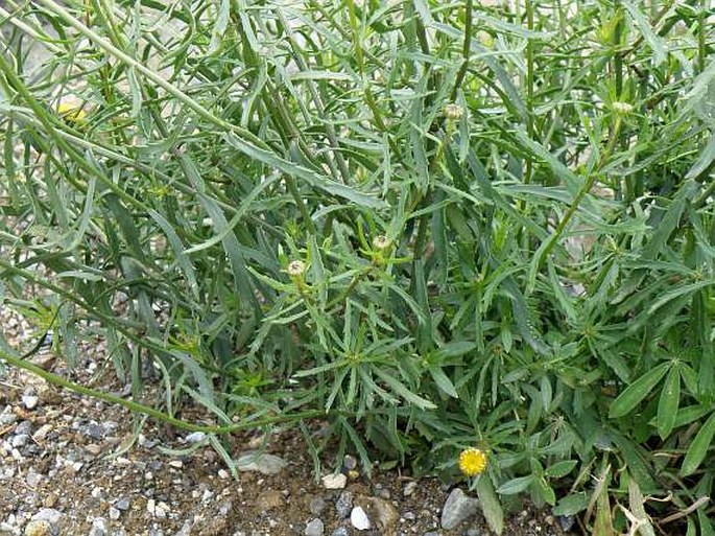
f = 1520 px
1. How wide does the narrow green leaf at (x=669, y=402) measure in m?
0.01
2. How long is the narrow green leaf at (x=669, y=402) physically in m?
0.04
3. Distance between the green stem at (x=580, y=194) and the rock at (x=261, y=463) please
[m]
0.32
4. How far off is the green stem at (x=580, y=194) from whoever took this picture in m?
0.76
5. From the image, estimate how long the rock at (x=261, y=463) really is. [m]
0.03
